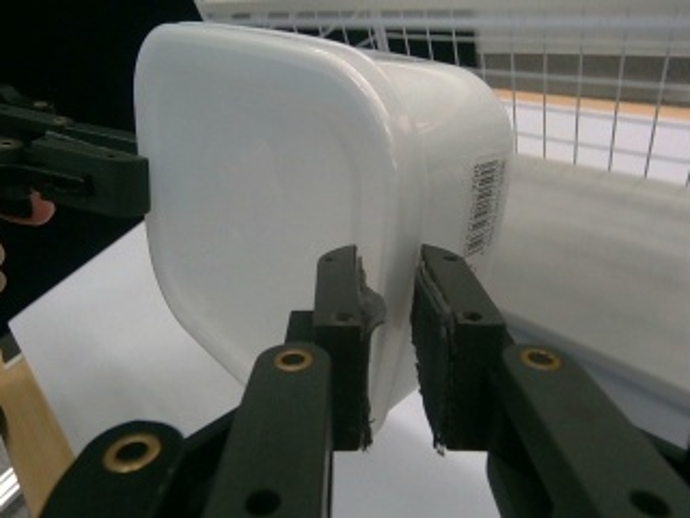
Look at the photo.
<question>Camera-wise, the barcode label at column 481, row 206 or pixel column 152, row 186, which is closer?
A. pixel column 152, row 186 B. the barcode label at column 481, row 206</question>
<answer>B</answer>
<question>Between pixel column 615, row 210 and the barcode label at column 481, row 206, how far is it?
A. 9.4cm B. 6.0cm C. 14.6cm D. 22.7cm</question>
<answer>D</answer>
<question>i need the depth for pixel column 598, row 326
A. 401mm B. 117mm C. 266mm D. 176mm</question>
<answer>C</answer>
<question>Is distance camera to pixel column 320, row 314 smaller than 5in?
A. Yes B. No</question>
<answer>A</answer>
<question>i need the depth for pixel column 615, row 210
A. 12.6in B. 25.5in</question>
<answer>A</answer>
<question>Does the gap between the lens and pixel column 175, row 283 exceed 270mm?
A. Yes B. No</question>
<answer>B</answer>
